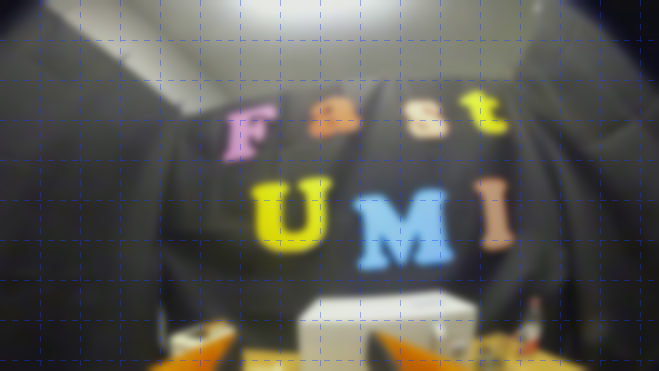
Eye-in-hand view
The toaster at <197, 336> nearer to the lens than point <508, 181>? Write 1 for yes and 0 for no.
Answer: 1
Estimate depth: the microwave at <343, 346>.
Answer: about 17.3 inches
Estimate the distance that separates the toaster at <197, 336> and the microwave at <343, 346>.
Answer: about 14.2 inches
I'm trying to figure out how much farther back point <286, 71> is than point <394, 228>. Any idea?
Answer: about 53.6 inches
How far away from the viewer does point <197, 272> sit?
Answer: about 34.1 inches
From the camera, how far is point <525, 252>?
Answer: about 29.6 inches
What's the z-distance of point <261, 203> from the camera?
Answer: about 38.6 inches
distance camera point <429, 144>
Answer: about 38.8 inches
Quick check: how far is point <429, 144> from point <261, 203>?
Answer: about 28.0 inches
